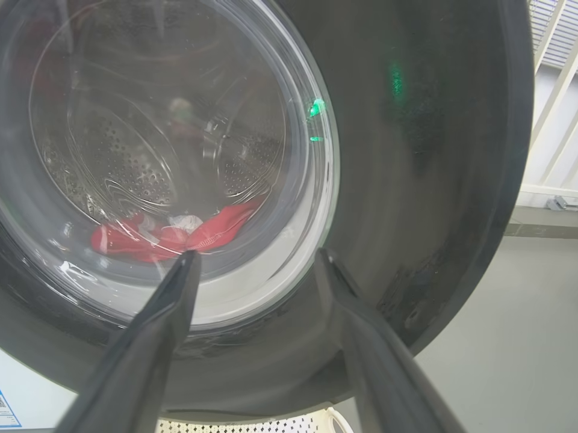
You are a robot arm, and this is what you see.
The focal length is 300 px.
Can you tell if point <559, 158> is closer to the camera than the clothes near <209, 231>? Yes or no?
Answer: no
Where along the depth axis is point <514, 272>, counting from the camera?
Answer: 1.250 metres
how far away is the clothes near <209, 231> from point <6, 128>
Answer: 0.238 metres
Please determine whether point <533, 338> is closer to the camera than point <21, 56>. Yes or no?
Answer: no
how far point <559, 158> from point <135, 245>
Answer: 2.214 metres
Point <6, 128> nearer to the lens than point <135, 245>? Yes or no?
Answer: yes
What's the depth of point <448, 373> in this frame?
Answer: 0.713 metres
